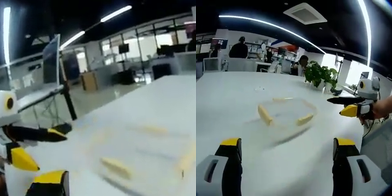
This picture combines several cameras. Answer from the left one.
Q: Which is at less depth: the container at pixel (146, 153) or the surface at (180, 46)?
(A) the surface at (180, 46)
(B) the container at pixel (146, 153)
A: B
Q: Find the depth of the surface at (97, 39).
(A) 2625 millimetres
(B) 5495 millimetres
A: B
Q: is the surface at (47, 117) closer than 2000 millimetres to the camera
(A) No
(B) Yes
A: B
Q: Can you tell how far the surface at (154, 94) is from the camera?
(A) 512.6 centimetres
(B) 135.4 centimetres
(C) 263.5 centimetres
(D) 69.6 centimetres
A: D
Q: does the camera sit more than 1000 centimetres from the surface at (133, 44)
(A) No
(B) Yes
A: A
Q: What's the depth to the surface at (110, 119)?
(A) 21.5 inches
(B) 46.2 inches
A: A
